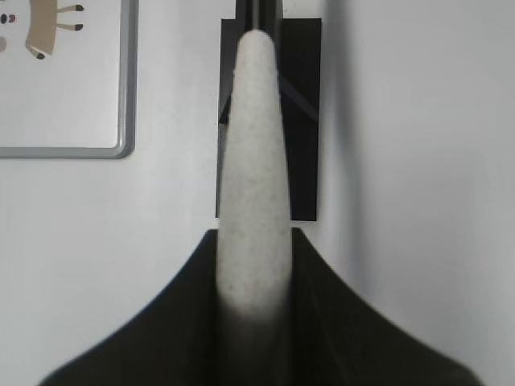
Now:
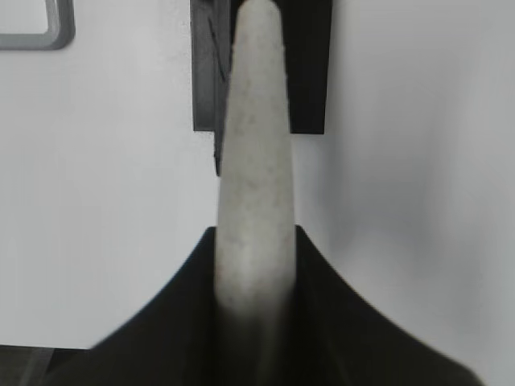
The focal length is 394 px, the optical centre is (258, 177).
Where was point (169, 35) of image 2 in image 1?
[201, 149]
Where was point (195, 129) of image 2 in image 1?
[216, 216]
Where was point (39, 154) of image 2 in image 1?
[94, 236]
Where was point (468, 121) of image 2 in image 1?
[430, 212]
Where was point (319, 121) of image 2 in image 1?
[313, 210]
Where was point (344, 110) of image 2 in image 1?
[332, 203]
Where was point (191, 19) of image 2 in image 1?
[217, 138]
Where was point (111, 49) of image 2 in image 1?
[159, 158]
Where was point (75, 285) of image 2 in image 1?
hidden
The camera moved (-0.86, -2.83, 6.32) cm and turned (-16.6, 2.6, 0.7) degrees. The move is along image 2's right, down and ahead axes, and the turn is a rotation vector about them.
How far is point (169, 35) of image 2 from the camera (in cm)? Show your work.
Match in image 1: (201, 149)
Lens distortion: small
Without the rotation = (201, 149) rotated by (16.6, -2.6, -0.7) degrees = (177, 29)
Shift in x = 177 − 169 = 8 px, too small to triangulate
Estimated depth ≈ 22.5 cm
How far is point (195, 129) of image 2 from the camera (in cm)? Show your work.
Match in image 1: (216, 216)
Lens distortion: small
Without the rotation = (216, 216) rotated by (16.6, -2.6, -0.7) degrees = (197, 101)
Shift in y = 101 − 129 = -28 px
Pixels from centre = 101 − 177 = -76 px
Depth = (focal length × move down − pixels from centre × move ahead) ÷ shift = (394 × (-2.83) − (-76) × 6.32) ÷ (-28) = (-1115.02 − (-480.32)) ÷ (-28) = -634.7 ÷ (-28) = 22.7 cm
